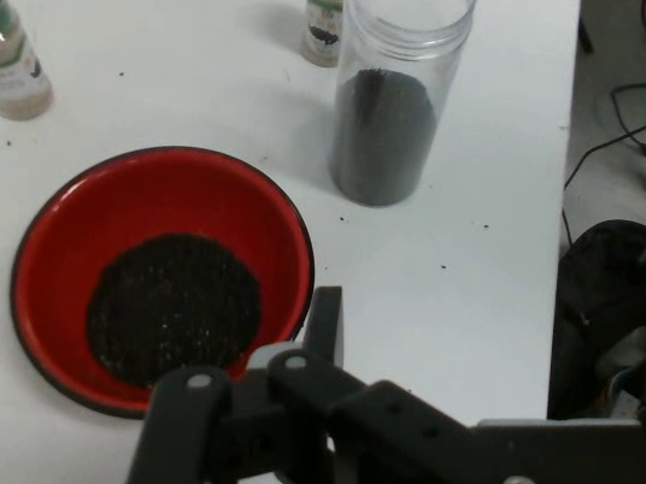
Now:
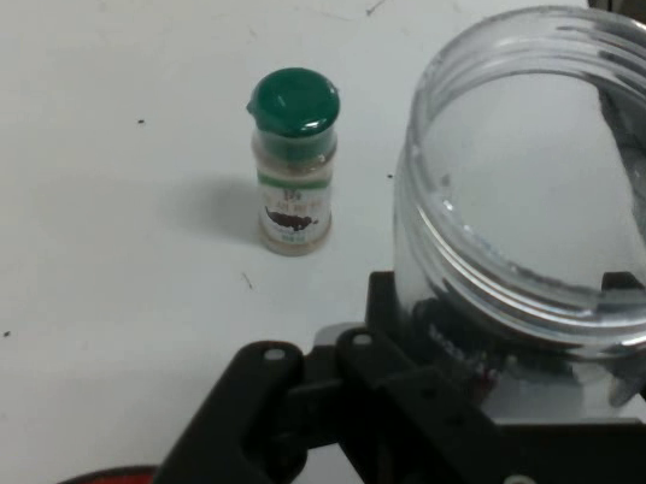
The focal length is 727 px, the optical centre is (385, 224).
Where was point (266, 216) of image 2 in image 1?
[308, 30]
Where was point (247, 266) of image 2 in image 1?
[289, 67]
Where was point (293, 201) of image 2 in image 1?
[327, 19]
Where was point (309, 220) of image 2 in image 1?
[336, 38]
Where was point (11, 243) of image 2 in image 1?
[131, 19]
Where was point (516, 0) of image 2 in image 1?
out of view
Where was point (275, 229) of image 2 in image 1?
[312, 41]
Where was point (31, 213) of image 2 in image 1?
[147, 2]
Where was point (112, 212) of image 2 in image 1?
[202, 12]
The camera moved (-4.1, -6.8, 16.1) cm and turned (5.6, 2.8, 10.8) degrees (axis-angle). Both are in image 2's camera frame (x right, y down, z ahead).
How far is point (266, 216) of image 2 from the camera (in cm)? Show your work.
Same point in image 1: (308, 30)
Lens distortion: small
Corrected for the turn = (308, 30) rotated by (-5.6, -2.8, -10.8) degrees = (246, 124)
Shift in y = 124 - 216 = -92 px
Pixels from centre = 124 - 224 = -100 px
Depth = (focal length × move down - pixels from centre × move ahead) / shift = (727 × (-6.8) - (-100) × 16.1) / (-92) = (-4943.6 - (-1610)) / (-92) = -3333.6 / (-92) = 36.2 cm
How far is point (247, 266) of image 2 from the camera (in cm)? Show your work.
Same point in image 1: (289, 67)
Lens distortion: small
Corrected for the turn = (289, 67) rotated by (-5.6, -2.8, -10.8) degrees = (233, 162)
Shift in y = 162 - 266 = -104 px
Pixels from centre = 162 - 224 = -62 px
Depth = (focal length × move down - pixels from centre × move ahead) / shift = (727 × (-6.8) - (-62) × 16.1) / (-104) = (-4943.6 - (-998.2)) / (-104) = -3945.4 / (-104) = 37.9 cm
